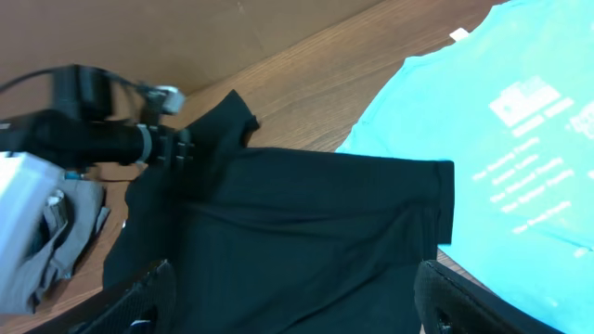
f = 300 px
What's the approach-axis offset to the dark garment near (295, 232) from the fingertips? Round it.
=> 14 inches.
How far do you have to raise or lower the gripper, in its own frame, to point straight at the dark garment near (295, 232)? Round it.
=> Down by 9 inches.
